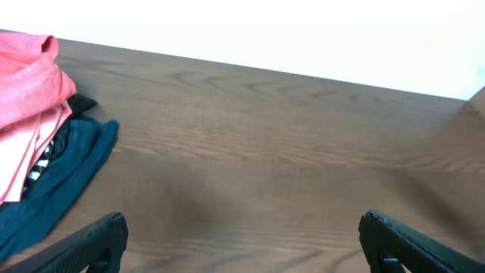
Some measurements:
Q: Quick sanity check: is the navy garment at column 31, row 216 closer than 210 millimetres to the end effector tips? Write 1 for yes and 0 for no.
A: 0
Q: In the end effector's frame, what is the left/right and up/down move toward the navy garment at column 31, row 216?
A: 281 millimetres to the left, 164 millimetres down
